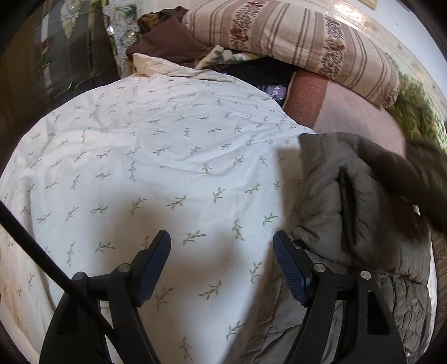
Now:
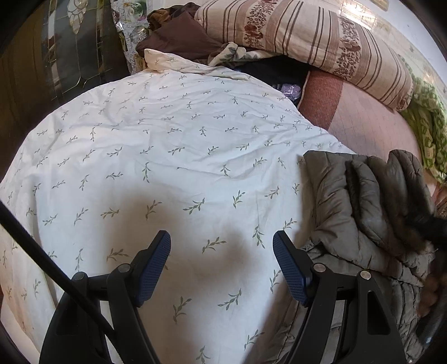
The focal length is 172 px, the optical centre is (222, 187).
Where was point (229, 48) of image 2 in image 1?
[215, 51]
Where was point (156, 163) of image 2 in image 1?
[141, 163]
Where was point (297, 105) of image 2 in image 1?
[283, 105]
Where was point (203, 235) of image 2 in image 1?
[184, 229]
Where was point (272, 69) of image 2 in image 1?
[258, 70]
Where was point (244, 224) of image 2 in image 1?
[224, 219]
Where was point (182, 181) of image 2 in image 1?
[165, 179]
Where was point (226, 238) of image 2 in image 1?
[206, 232]
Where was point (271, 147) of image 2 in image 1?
[252, 146]
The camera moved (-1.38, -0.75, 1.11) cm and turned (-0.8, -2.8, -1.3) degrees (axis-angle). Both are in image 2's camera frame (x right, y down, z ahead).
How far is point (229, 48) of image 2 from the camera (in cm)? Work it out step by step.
Match in image 1: (215, 51)
Lens distortion: too large to triangulate
Estimated depth ≈ 37.3 cm
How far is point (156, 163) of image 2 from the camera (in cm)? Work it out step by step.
Match in image 1: (141, 163)
Lens distortion: too large to triangulate
Estimated depth ≈ 21.7 cm
